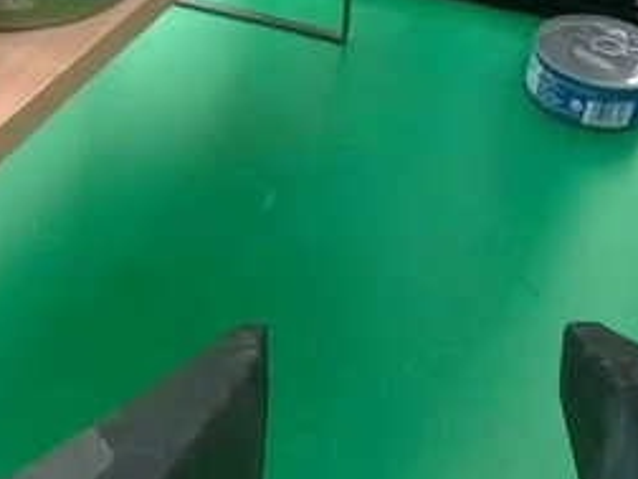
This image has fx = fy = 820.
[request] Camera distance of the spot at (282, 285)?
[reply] approx. 39.8 centimetres
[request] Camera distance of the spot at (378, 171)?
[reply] approx. 46.3 centimetres
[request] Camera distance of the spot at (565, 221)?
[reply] approx. 43.9 centimetres
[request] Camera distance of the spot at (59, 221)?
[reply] approx. 42.4 centimetres
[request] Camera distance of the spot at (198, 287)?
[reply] approx. 39.4 centimetres
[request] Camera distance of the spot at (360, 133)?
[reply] approx. 48.8 centimetres
